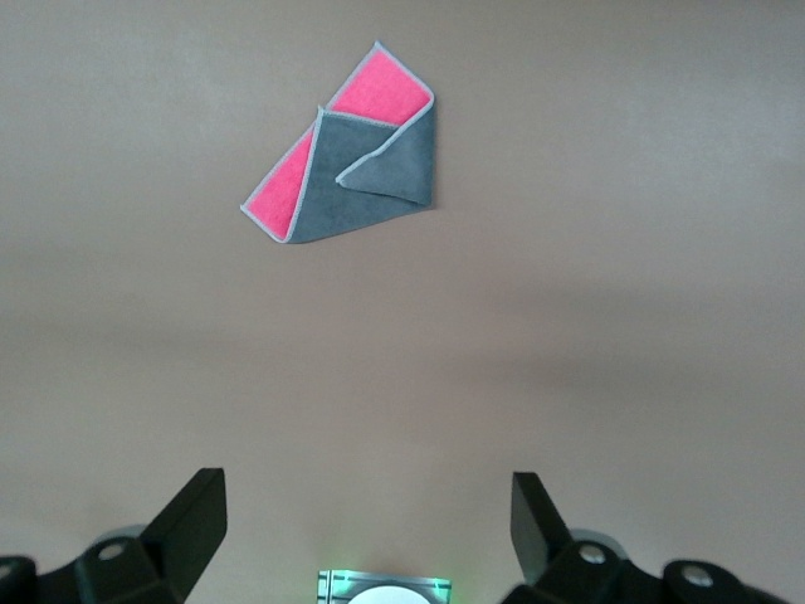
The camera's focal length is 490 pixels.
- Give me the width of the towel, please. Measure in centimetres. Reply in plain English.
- Around 14.7 centimetres, I'd say.
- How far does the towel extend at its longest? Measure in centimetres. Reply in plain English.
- Looks like 22.4 centimetres.
